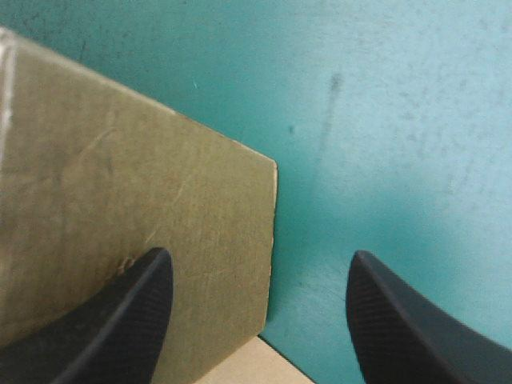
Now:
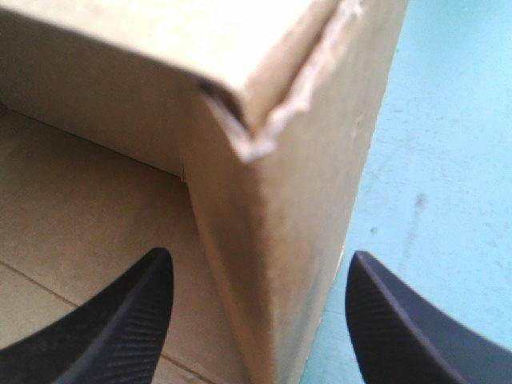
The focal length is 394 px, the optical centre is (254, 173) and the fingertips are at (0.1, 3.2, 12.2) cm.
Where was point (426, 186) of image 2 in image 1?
[341, 62]
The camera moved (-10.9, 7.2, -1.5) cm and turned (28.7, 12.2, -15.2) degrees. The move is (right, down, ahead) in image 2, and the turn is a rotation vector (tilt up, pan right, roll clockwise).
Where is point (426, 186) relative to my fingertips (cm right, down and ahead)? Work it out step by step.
In image 1: (341, 62)
Lens distortion: small
Without the rotation = (341, 62) rotated by (-28.7, -12.2, 15.2) degrees = (254, 277)
Parallax in x = 254 − 426 = -172 px
Pixels from centre = 254 − 254 = 0 px
Depth = (focal length × move right − pixels from centre × move ahead) / parallax = (394 × (-10.9) − 0 × (-1.5)) / (-172) = (-4294.6 − 0) / (-172) = -4294.6 / (-172) = 25.0 cm
Right of the camera ≈ 10.7 cm
Down from the camera ≈ 0.8 cm
Offset = (right, down, depth) − fingertips = (10.7, 0.8, 25.0) − (0.1, 3.2, 12.2) = (10.6, -2.4, 12.8) cm
Between the fingers? no
